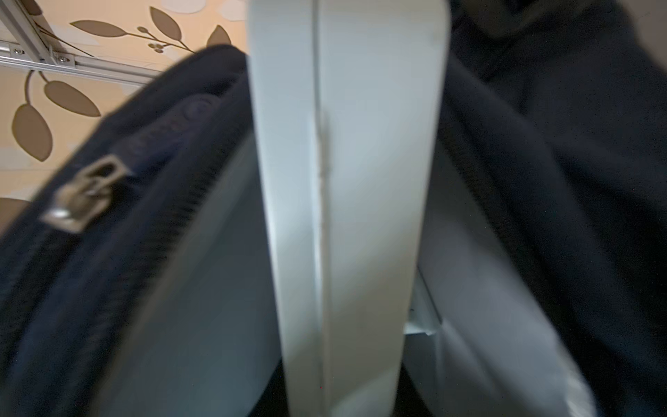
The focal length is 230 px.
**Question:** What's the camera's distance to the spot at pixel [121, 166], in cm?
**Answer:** 7 cm

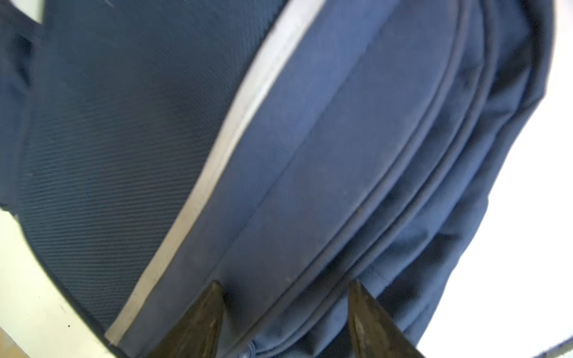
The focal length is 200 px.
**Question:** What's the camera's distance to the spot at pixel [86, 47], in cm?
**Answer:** 10 cm

